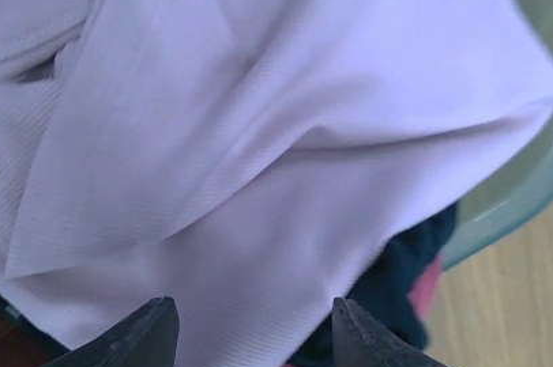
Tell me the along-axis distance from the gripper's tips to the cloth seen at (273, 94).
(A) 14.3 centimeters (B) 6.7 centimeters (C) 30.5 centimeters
B
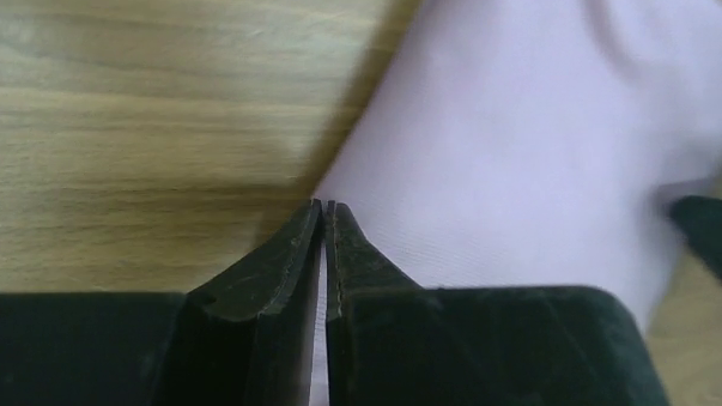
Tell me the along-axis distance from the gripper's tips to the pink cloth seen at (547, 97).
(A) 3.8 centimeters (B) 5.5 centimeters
B
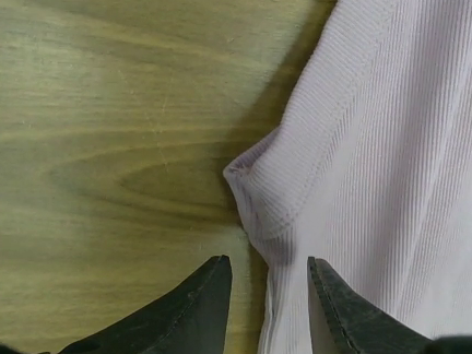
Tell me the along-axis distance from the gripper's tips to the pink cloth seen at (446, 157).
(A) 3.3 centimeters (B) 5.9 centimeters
B
